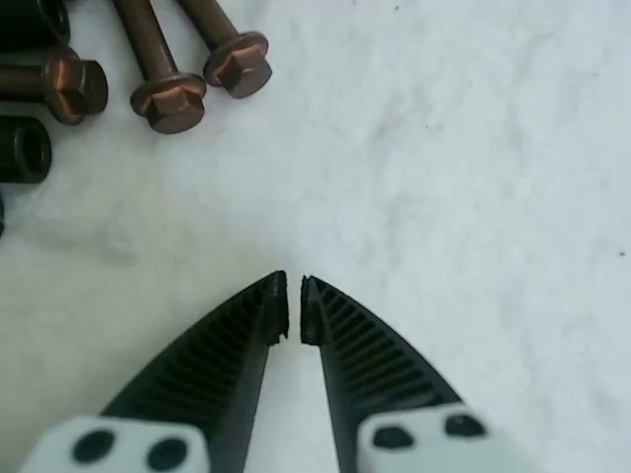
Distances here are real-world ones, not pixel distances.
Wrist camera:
dist the spot at [76, 251] to the spot at [202, 313]?
Answer: approx. 39 millimeters
Please compute the straight-line distance between the spot at [132, 268] and the spot at [210, 224].
Answer: approx. 25 millimeters
How far is the spot at [76, 251] from me, looking through this camera?
Answer: approx. 125 millimeters
